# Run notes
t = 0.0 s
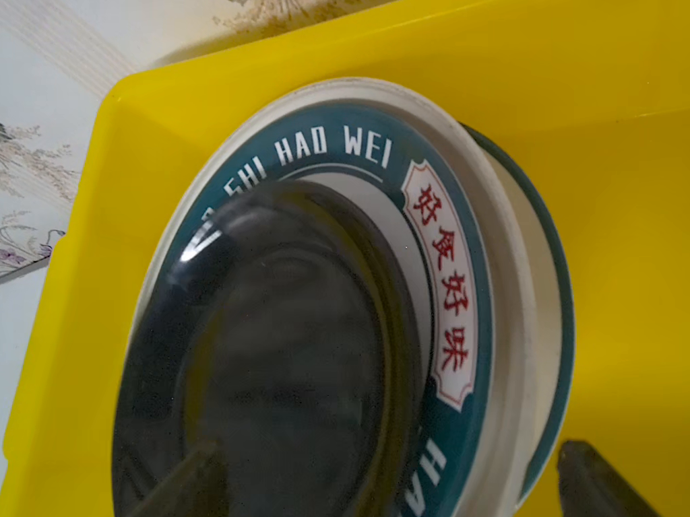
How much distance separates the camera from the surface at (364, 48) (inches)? 7.0 in
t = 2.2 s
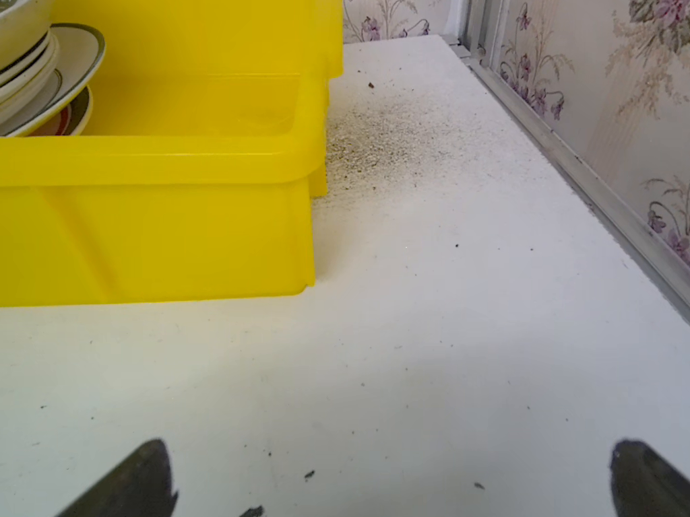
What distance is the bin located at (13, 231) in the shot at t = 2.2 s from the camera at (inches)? 7.9 in
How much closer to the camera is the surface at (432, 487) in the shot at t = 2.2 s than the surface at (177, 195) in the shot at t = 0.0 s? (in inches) 3.0 in
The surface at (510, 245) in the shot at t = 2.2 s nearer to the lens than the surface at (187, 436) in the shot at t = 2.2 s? No
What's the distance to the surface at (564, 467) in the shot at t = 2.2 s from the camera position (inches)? 7.3 in
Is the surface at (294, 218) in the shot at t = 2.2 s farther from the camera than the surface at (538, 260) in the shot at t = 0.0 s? Yes
